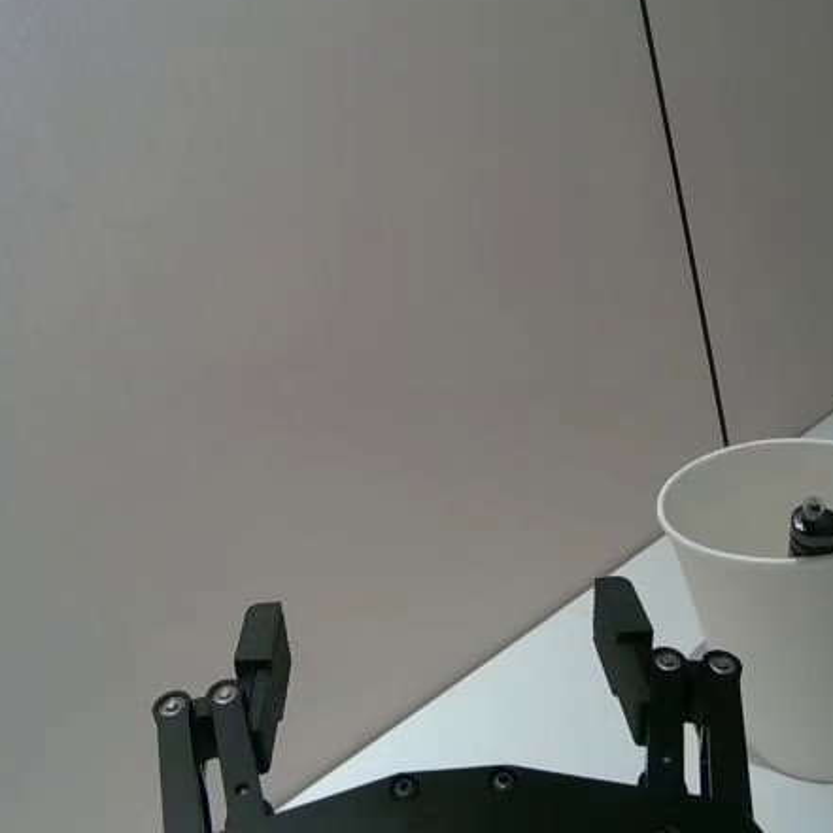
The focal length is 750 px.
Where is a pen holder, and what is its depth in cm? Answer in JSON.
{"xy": [813, 624], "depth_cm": 25.3}
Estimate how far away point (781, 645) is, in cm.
26.3
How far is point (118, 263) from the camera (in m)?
0.291
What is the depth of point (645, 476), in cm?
45.7
